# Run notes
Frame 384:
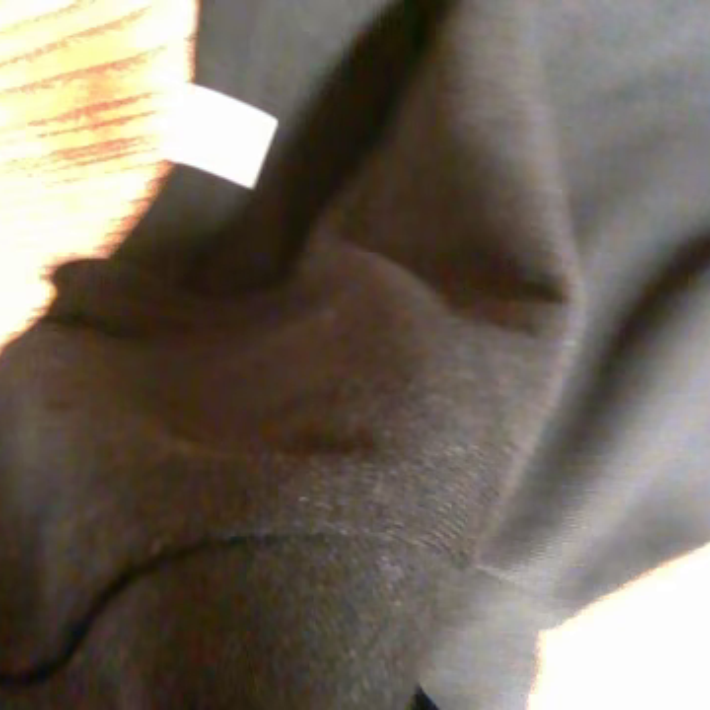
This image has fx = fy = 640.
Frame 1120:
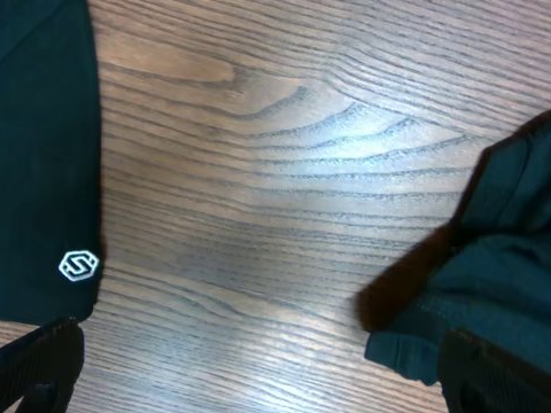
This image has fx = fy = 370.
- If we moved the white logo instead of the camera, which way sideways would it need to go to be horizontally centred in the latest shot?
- right
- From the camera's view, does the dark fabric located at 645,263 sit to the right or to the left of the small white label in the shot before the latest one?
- right
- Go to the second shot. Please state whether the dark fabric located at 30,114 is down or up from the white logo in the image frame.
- up
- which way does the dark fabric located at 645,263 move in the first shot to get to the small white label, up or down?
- up
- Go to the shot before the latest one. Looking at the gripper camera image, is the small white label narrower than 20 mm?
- no
